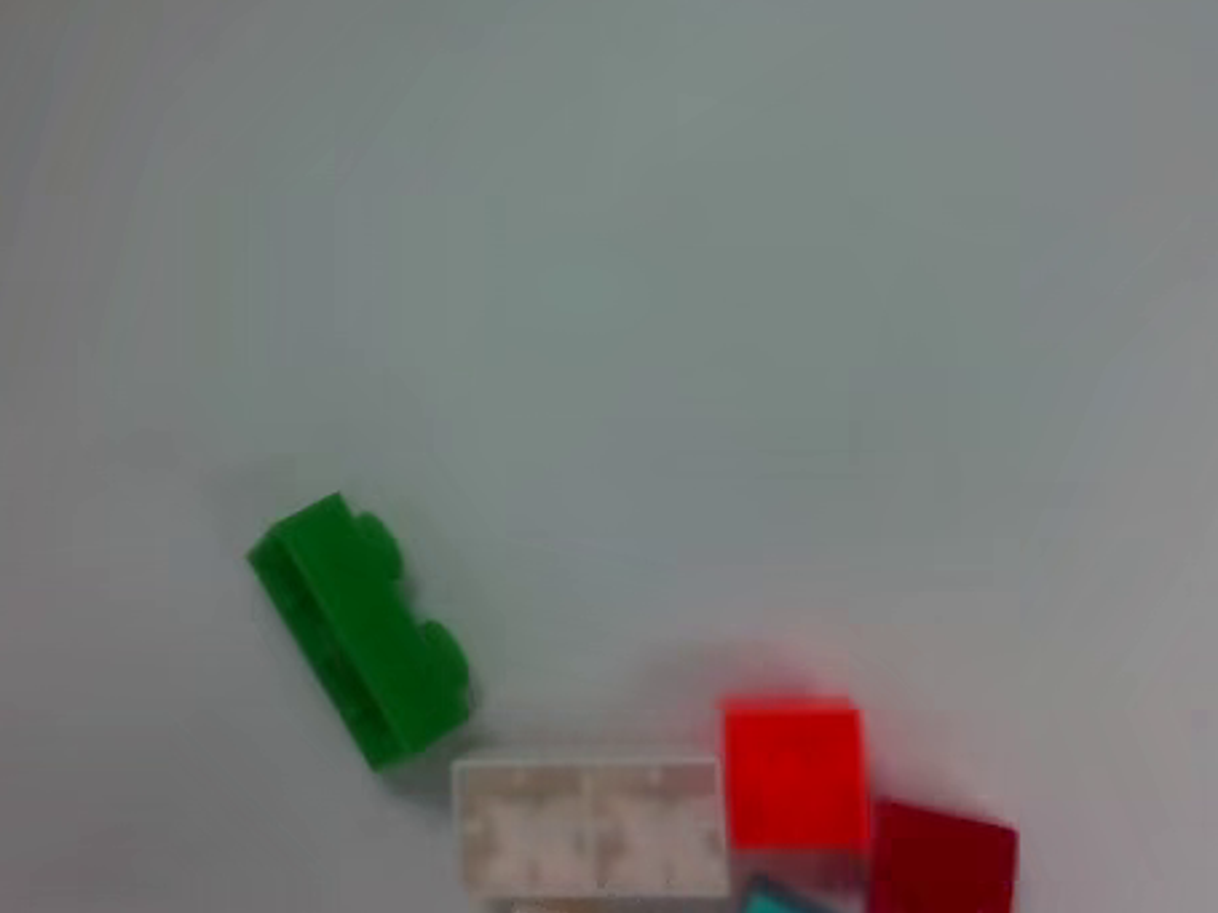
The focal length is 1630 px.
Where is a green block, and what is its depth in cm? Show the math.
Position in the image: (365, 625)
Opposite edges: (298, 511), (438, 746)
Size in pixels = √((438 − 298)² + (746 − 511)²) = 274 px
True size ≈ 3.2 cm
Distance = focal length × true size / size in pixels = 1630 × 3.2 / 274 = 19.0 cm
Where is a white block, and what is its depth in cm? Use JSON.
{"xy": [587, 825], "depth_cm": 19.1}
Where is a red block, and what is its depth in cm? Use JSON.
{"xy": [799, 775], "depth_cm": 18.8}
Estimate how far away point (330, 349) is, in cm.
20.7
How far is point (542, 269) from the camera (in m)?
0.20
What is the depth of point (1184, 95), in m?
0.19
